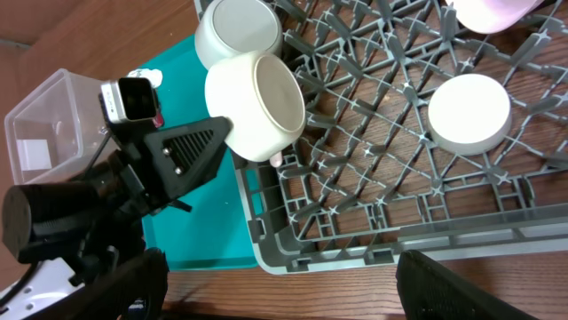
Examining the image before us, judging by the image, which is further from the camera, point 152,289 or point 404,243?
point 404,243

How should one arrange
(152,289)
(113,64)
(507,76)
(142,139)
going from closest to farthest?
(152,289), (142,139), (507,76), (113,64)

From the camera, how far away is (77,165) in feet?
2.07

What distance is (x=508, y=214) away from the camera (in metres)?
0.30

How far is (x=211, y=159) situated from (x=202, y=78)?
29.9cm

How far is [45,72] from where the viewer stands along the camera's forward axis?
80.1 cm

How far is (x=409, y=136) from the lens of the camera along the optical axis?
35.4 centimetres

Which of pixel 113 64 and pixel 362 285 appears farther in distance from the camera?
pixel 113 64

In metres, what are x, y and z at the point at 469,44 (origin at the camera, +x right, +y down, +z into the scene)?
(0.205, -0.123, 0.310)

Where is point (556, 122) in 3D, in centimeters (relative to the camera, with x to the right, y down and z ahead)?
(27.8, -3.7, 28.9)

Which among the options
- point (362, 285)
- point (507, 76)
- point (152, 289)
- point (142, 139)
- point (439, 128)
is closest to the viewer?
point (152, 289)

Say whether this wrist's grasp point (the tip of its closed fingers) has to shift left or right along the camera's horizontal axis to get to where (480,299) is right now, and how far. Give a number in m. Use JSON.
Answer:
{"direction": "right", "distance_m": 0.043}

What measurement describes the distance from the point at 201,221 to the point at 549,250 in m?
0.48

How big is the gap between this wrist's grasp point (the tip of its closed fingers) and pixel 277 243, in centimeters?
30.3

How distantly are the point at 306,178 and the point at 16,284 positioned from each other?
0.34 m

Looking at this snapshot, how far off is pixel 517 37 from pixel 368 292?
346 mm

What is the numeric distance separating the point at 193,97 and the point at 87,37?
0.40 m

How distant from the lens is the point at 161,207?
274 mm

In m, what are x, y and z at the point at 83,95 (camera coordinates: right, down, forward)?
(-0.402, -0.128, 0.581)

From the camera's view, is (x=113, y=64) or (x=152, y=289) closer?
(x=152, y=289)

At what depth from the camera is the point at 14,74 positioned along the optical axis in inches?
34.84

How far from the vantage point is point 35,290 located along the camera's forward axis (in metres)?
0.28

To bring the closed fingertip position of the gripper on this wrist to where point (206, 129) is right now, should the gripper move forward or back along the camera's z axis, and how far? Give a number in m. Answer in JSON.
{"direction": "forward", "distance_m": 0.166}

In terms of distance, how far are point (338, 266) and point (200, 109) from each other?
363 millimetres

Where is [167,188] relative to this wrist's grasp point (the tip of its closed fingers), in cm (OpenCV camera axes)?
(-10.8, -0.6, 17.7)

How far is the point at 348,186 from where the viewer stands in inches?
15.60

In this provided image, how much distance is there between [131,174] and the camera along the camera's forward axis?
0.26 m
